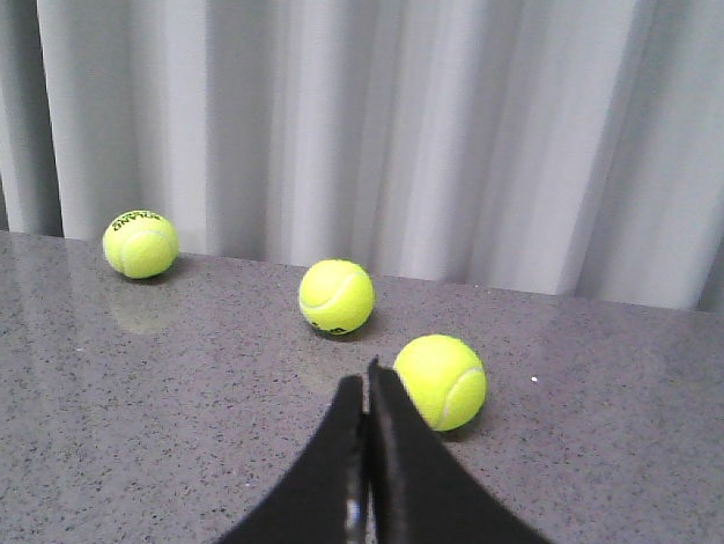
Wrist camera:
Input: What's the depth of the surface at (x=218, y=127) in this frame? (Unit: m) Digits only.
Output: 0.582
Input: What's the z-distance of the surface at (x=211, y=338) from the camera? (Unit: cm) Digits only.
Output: 49.0
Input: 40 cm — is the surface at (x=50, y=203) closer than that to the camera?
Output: no
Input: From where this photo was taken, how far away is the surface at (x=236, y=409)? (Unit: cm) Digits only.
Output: 41.2
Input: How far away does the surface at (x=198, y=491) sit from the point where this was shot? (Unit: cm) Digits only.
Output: 34.3
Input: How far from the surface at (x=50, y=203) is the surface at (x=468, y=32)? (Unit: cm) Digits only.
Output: 49.7
